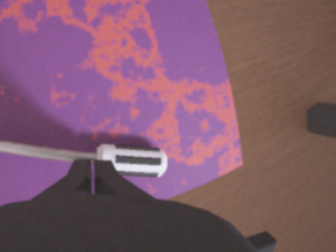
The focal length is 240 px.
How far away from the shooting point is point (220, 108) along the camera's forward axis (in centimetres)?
17.0

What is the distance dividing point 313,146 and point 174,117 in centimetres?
151.5

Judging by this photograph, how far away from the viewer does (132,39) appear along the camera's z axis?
0.458 feet

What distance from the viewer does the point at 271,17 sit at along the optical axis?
1.08 m

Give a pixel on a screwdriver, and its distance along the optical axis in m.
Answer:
(119, 154), 0.133 m

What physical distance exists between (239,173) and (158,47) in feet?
3.59

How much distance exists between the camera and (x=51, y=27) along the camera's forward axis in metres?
0.12

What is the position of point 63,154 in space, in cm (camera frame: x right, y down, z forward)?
(-5.8, 1.7, 12.5)

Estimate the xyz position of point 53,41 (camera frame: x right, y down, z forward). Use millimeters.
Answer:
(-67, -50, 123)

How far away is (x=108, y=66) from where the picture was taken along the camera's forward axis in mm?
137

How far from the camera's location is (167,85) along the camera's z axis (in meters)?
0.15

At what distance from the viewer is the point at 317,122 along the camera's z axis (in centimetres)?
119.8

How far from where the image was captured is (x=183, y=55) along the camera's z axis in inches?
6.03
